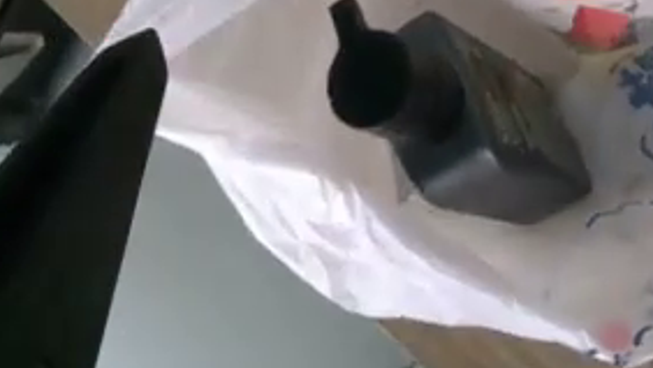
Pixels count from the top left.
Query: Work out how far point x=147, y=352 is from the camera's viewpoint. Use centimeters.
Result: Somewhere near 146.0cm.
Query: Point x=248, y=292 or point x=549, y=170, which one's closer?
Result: Point x=549, y=170 is in front.
Query: Say the depth of point x=216, y=63. Use centimeters.
Result: I'd say 29.2cm.
Query: Which has more distance from the camera: point x=223, y=320 or point x=350, y=260?
Result: Point x=223, y=320 is the more distant one.
Query: Find the distance between point x=112, y=211 and the camera. Use centimeters.
Result: Depth: 10.6cm.
